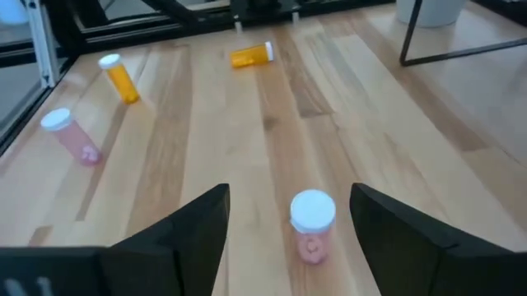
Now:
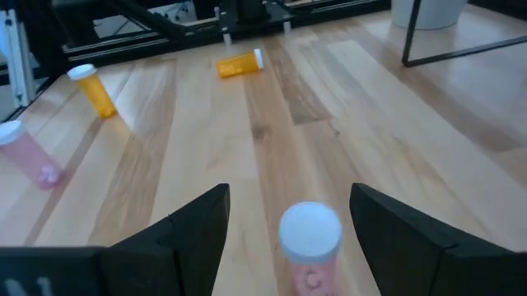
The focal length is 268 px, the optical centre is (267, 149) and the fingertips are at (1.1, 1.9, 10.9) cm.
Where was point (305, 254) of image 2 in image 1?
[309, 228]
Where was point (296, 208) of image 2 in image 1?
[302, 195]
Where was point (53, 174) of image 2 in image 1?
[94, 154]
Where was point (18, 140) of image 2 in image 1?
[68, 126]
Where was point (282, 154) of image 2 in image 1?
[289, 145]
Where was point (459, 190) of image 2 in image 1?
[433, 184]
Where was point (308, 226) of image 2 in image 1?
[310, 208]
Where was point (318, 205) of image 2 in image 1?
[319, 193]
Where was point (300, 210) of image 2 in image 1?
[306, 196]
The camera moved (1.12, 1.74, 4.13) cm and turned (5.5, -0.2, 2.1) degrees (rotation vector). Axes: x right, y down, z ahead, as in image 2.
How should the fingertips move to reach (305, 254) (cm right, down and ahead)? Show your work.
Same point in image 1: (309, 228)
Lens distortion: small
With the camera's turn undone = (309, 228) rotated by (-5.5, 0.2, -2.1) degrees = (315, 255)
Parallax in x = 315 - 305 = 10 px
Pixels from centre = 315 - 267 = 48 px
Depth = (focal length × move right - pixels from centre × move ahead) / parallax = (268 × 1.12 - 48 × 4.13) / 10 = (300.16 - 198.24) / 10 = 101.92 / 10 = 10.2 cm
Right of the camera = (x - centre x) × depth / focal length = (305 - 267) × 10.2 / 268 = 1.4 cm
Down from the camera = (y - centre y) × depth / focal length = (254 - 149) × 10.2 / 268 = 4.0 cm
Offset = (right, down, depth) - fingertips = (1.4, 4.0, 10.2) - (1.1, 1.9, 10.9) = (0.3, 2.1, -0.7) cm
Between the fingers? maybe
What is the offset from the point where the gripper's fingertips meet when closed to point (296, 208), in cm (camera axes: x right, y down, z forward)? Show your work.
Same point in image 1: (302, 195)
Lens distortion: small
With the camera's turn undone = (302, 195) rotated by (-5.5, 0.2, -2.1) degrees = (306, 221)
Parallax in y = 221 - 208 = 13 px
Pixels from centre = 221 - 149 = 72 px
Depth = (focal length × move down - pixels from centre × move ahead) / parallax = (268 × 1.74 - 72 × 4.13) / 13 = (466.32 - 297.36) / 13 = 168.96 / 13 = 13.0 cm
Right of the camera = (x - centre x) × depth / focal length = (296 - 267) × 13.0 / 268 = 1.4 cm
Down from the camera = (y - centre y) × depth / focal length = (208 - 149) × 13.0 / 268 = 2.9 cm
Offset = (right, down, depth) - fingertips = (1.4, 2.9, 13.0) - (1.1, 1.9, 10.9) = (0.3, 1.0, 2.1) cm
Between the fingers? no
